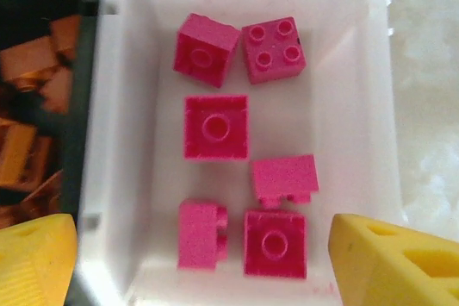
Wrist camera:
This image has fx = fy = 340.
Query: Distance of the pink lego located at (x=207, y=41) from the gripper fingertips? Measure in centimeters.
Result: 11.4cm
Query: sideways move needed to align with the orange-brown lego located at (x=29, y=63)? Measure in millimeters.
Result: 98mm to the left
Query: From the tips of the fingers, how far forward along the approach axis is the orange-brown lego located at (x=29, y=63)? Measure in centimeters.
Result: 11.5cm
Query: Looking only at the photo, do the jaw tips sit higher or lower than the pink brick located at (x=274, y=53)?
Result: lower
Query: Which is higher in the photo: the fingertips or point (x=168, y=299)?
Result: the fingertips
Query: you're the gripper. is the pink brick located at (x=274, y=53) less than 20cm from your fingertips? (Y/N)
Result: Y
